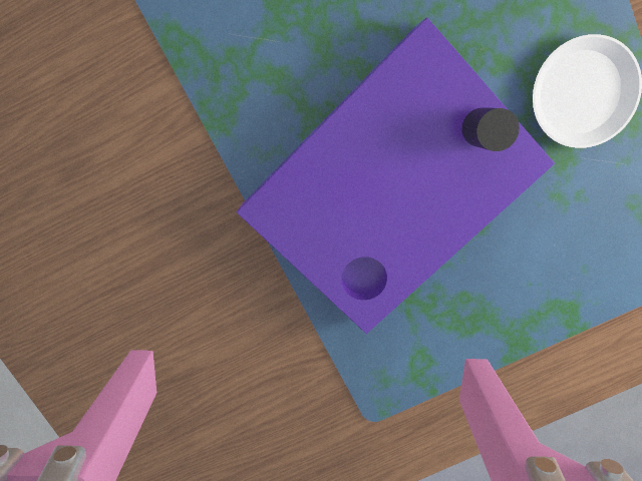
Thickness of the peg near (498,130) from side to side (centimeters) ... 2.4 cm
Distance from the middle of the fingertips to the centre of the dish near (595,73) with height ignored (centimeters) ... 19.9 cm
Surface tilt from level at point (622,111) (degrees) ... 50°
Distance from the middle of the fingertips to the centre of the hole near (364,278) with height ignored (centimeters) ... 4.6 cm
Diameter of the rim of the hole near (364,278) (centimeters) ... 3.0 cm
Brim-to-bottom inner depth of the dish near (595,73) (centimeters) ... 0.9 cm
